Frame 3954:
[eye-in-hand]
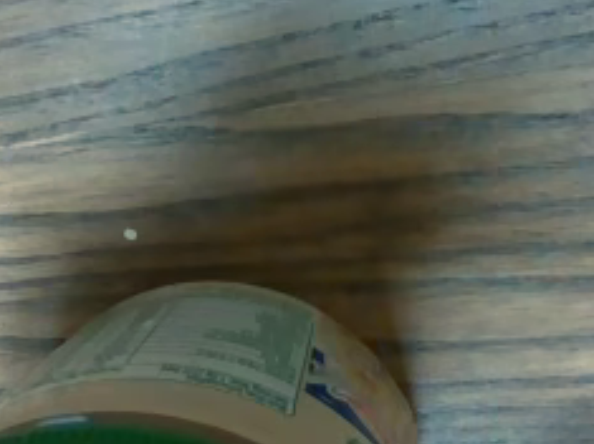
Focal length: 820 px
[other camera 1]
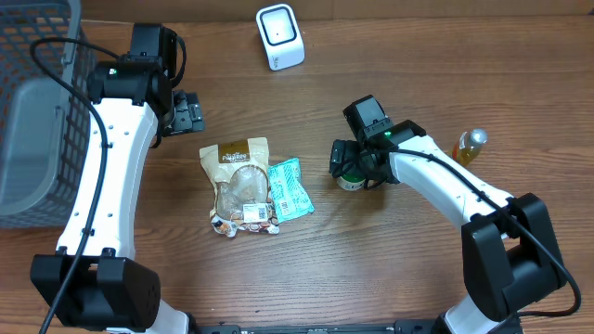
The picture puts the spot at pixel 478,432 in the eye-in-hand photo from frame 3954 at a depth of 13.7 cm.
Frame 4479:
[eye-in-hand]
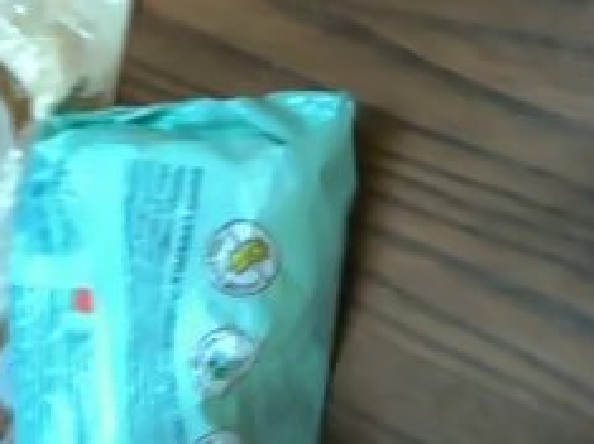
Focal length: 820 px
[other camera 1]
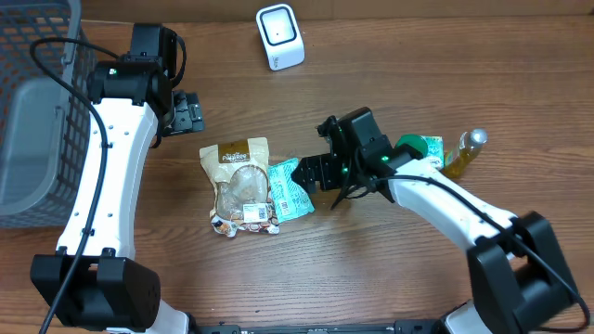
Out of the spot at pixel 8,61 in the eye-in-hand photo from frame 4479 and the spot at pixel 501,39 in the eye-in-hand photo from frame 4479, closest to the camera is the spot at pixel 501,39 in the eye-in-hand photo from frame 4479.
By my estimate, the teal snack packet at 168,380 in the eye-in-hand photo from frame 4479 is 14.7 cm from the camera.
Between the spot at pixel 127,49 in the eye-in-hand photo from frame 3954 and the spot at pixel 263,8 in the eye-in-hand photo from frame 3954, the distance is 2.3 cm.
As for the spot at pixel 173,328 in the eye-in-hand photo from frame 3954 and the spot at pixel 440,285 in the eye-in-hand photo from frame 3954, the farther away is the spot at pixel 440,285 in the eye-in-hand photo from frame 3954.
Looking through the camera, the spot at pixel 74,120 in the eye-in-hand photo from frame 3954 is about 13.3 cm away.
